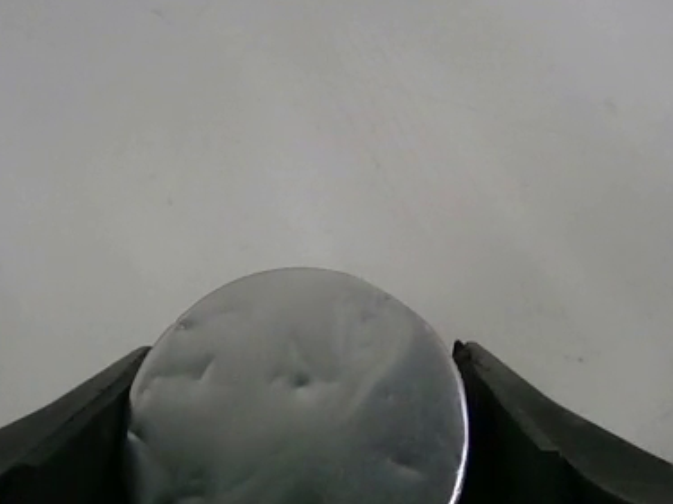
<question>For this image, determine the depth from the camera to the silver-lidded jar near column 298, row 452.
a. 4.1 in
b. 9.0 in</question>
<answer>a.</answer>
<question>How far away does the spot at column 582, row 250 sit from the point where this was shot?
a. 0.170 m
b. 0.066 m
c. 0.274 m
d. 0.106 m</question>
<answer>c.</answer>
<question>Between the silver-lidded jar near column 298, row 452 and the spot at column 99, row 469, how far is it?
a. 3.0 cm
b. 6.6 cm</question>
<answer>a.</answer>
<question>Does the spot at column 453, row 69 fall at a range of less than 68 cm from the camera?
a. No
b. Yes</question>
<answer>b.</answer>
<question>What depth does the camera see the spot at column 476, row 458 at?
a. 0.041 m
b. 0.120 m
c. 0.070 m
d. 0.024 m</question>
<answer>b.</answer>
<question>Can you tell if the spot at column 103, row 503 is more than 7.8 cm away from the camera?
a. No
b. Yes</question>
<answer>b.</answer>
